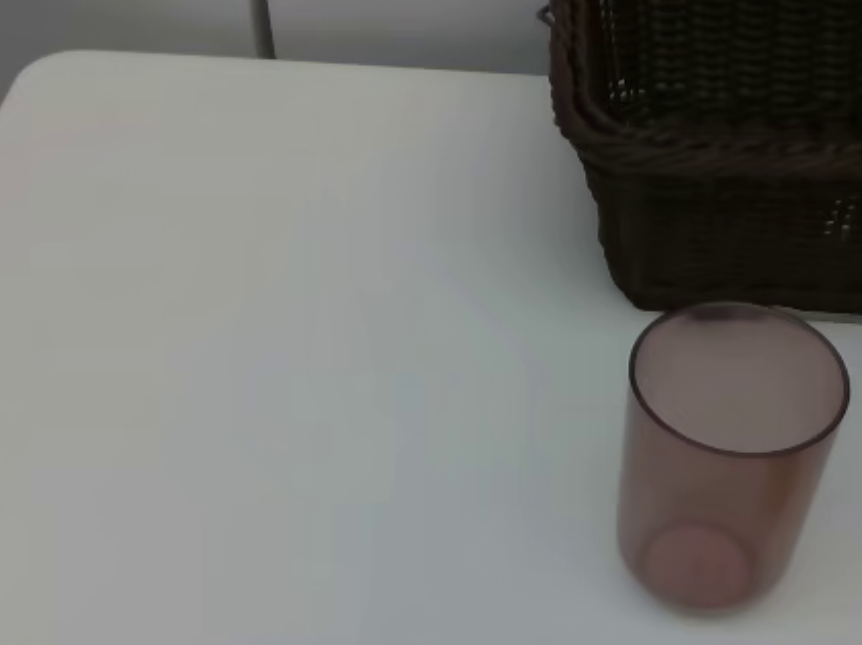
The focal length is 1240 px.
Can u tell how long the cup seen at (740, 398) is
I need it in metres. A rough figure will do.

0.11 metres.

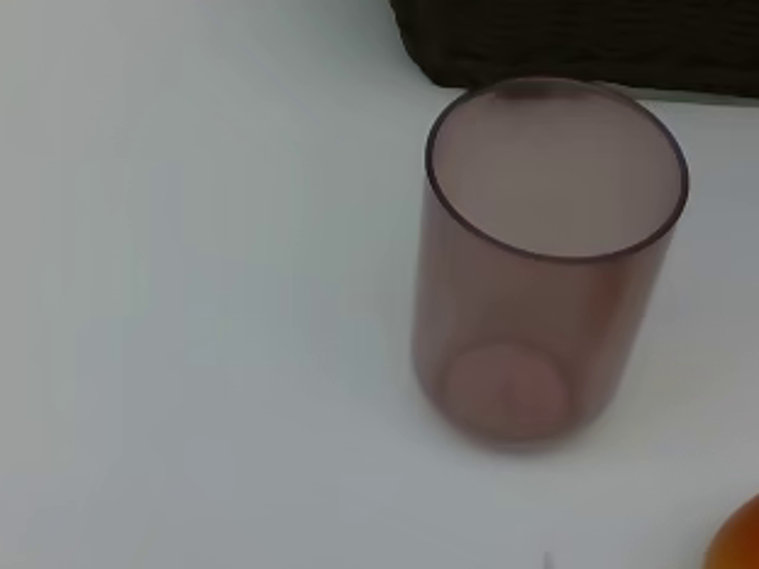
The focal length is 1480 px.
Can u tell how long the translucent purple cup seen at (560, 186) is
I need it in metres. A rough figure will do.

0.11 metres.

